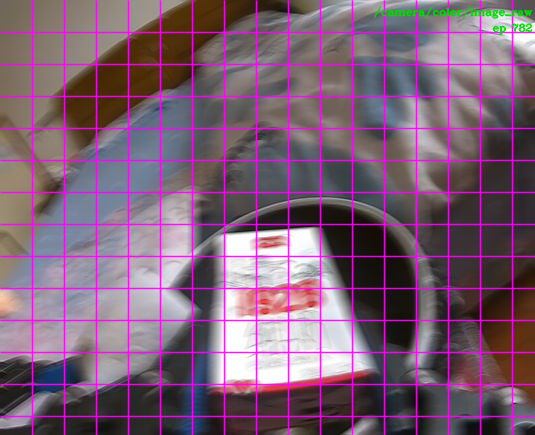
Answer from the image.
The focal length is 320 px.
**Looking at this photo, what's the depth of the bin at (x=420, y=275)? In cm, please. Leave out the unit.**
15.8

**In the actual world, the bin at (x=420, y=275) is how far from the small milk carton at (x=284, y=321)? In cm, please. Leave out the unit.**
9.7

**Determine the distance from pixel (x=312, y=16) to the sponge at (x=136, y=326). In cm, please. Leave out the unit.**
109.6

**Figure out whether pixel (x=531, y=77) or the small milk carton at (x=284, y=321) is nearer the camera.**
small milk carton at (x=284, y=321)

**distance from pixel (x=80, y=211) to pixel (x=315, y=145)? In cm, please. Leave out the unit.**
106.0

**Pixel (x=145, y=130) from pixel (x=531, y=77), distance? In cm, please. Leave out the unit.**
160.2

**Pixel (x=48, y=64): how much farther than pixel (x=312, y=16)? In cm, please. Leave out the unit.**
91.6

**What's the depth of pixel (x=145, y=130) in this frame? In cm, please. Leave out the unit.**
151.2

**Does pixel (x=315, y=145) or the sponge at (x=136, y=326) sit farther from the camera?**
pixel (x=315, y=145)

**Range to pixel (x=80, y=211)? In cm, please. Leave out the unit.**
107.6

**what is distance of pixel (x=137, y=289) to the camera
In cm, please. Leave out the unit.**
17.6

